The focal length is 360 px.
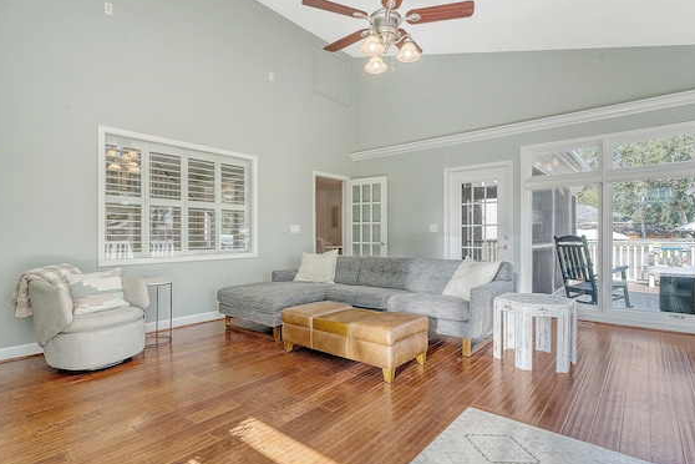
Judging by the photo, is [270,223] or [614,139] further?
[270,223]

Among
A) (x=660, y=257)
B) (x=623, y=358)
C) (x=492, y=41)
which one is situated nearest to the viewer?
(x=623, y=358)

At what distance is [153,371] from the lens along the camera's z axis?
306 centimetres

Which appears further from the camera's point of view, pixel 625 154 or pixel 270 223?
pixel 270 223

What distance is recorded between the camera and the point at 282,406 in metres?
2.36

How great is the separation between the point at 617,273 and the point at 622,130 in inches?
67.9

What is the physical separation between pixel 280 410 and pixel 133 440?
794mm

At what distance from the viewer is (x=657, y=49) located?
3.98 metres

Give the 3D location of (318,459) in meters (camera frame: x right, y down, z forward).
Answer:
(-0.14, 1.12, 1.77)

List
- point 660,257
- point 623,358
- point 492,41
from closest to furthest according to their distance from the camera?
point 623,358 < point 660,257 < point 492,41

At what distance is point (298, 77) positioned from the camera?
5988mm

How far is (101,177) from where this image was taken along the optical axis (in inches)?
155

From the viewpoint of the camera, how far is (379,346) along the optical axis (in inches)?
107

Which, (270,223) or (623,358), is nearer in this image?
(623,358)

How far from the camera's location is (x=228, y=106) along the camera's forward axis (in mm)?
5054

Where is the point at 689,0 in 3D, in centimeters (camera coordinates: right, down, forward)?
(291, -196, 300)

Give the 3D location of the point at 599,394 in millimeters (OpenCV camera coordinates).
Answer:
(1753, 1129, 2417)

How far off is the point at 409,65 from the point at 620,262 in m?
4.38

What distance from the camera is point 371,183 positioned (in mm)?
6665

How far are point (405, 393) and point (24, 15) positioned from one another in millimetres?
4723

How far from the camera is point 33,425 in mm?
2194

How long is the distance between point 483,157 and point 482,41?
61.2 inches

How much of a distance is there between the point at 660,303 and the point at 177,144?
19.9 feet
